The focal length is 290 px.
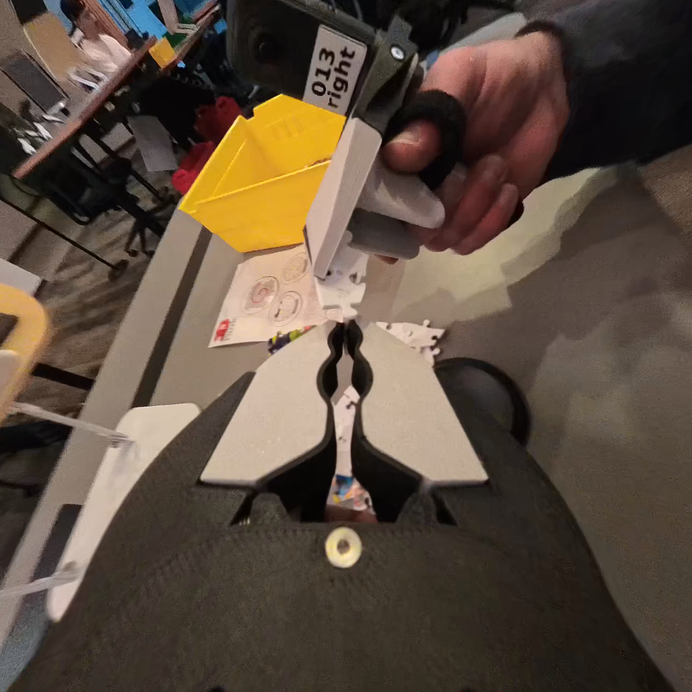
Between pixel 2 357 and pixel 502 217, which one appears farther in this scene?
pixel 2 357

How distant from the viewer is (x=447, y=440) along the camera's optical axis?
0.235 ft

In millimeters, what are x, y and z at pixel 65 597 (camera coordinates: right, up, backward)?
(-303, -272, -313)

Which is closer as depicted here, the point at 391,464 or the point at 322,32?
the point at 391,464

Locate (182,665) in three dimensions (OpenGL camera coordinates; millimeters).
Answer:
(-21, -42, -38)

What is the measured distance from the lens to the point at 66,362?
2352mm

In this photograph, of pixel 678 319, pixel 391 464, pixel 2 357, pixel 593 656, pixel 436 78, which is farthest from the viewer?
pixel 2 357

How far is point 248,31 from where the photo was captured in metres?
0.158

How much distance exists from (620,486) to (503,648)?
0.625ft

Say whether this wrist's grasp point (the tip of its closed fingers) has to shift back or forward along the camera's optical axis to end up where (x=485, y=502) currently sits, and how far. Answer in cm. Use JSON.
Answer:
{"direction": "back", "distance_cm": 8.4}

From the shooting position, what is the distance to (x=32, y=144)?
5.833 ft

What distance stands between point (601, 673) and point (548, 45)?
25.1cm

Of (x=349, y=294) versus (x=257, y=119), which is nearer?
(x=349, y=294)

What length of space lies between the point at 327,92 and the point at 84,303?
357.2 centimetres

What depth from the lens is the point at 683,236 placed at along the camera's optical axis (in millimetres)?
209

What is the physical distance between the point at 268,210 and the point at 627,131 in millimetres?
324

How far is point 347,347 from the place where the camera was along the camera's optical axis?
127mm

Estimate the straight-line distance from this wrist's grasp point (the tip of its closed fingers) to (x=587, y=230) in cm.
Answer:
24.0

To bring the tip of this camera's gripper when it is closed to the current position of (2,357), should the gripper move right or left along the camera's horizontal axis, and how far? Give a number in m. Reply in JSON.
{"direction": "left", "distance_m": 0.270}

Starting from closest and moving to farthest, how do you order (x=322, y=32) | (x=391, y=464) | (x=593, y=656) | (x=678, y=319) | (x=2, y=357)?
(x=593, y=656), (x=391, y=464), (x=322, y=32), (x=678, y=319), (x=2, y=357)

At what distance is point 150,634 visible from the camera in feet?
0.132

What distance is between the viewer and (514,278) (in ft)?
0.823

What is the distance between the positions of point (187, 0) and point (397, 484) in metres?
5.958

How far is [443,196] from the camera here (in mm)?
163

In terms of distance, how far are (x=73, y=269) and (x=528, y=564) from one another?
4.789 meters

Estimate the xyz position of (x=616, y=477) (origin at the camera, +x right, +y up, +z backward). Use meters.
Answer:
(0.157, -0.076, -0.169)

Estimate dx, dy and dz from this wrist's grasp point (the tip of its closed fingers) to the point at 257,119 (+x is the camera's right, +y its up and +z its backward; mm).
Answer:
(-140, 349, -317)
